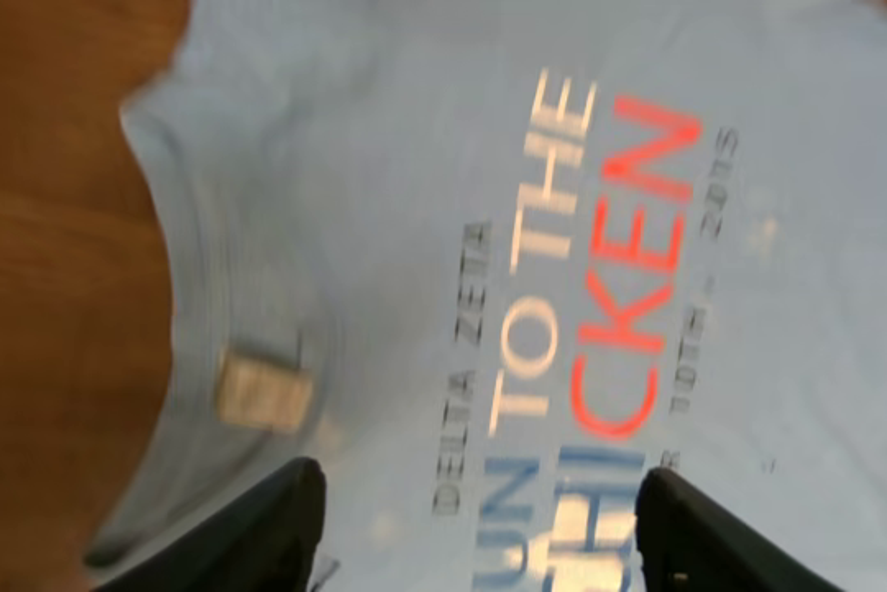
In this image, the depth of the grey garment @ (335, 124) is roughly 239 mm.
To aim the arm at the grey garment @ (335, 124), jog it 66 mm to the left and 37 mm up.
